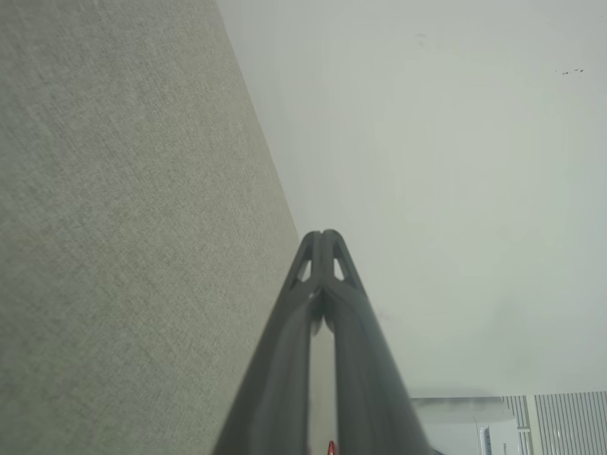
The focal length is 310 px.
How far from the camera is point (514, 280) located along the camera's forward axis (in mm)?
788

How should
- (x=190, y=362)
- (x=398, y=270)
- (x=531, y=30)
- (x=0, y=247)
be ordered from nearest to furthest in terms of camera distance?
(x=0, y=247) < (x=190, y=362) < (x=531, y=30) < (x=398, y=270)

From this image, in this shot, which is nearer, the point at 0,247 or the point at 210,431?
the point at 0,247

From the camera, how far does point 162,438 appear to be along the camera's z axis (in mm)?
198

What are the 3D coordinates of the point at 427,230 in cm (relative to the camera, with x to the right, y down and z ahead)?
(29.8, 0.8, 72.6)

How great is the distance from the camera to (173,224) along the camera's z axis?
222mm

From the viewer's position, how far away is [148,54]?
0.22m

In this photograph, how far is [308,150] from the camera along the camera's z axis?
0.64m

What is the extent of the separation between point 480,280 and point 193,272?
80.4 cm

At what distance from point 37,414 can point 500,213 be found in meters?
0.79

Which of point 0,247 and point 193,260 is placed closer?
point 0,247

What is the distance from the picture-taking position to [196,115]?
0.26m

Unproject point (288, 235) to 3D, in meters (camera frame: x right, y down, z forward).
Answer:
(-0.020, 0.010, 0.435)

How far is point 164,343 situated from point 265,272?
0.501 ft

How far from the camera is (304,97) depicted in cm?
57.9

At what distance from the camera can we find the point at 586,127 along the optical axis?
53.5cm

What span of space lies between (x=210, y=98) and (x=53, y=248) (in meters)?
0.19

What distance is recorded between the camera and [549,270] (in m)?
0.75

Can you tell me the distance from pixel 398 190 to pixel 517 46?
13.28 inches

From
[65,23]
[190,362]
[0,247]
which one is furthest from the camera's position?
[190,362]

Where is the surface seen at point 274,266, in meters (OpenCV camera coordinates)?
(-0.034, 0.045, 0.371)

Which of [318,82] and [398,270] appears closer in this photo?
[318,82]

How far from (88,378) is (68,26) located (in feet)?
0.59
